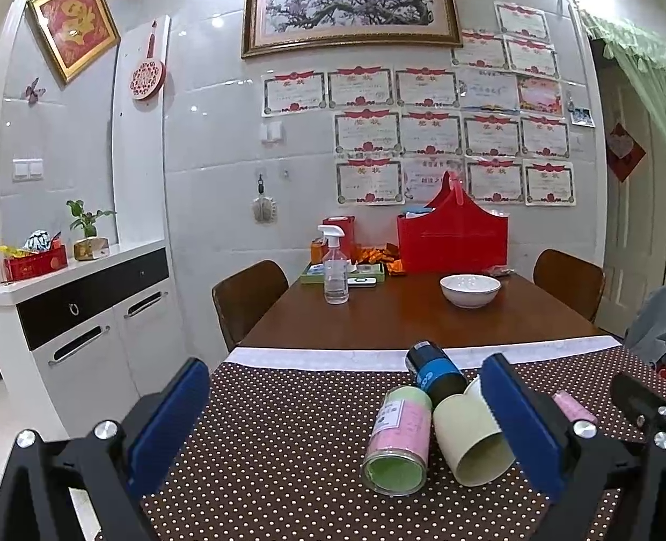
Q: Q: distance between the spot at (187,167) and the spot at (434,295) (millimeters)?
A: 1206
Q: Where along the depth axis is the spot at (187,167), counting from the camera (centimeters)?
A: 137.6
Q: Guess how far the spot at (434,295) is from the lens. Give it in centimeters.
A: 91.9
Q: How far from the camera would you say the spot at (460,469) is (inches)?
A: 11.5
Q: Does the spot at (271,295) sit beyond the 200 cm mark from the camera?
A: no
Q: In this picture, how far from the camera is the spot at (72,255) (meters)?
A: 1.058
